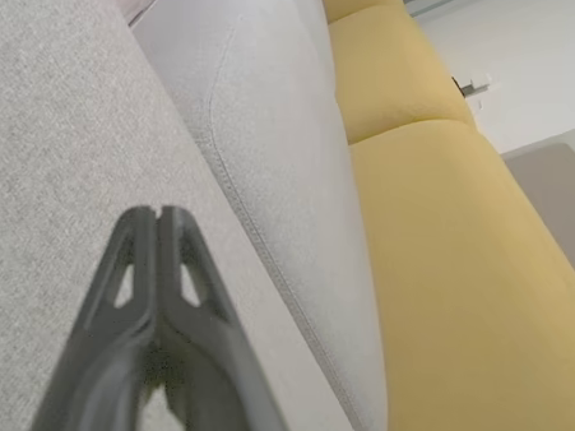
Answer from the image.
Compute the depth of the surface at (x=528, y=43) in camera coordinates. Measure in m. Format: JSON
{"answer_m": 2.595}
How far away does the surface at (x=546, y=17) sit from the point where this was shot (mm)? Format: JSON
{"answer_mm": 2730}
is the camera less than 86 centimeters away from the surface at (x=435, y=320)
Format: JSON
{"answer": false}
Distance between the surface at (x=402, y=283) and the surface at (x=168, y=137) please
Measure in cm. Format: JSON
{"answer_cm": 91.1}
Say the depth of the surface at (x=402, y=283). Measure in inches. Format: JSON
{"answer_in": 47.8}
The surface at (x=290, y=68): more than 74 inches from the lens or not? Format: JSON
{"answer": false}
